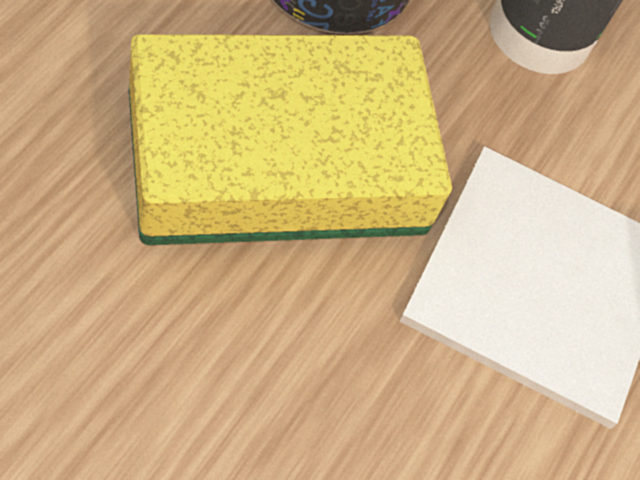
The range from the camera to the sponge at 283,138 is 384 mm.
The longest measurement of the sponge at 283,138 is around 108 mm.
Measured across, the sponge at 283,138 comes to 75 mm.
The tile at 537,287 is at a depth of 406 mm.
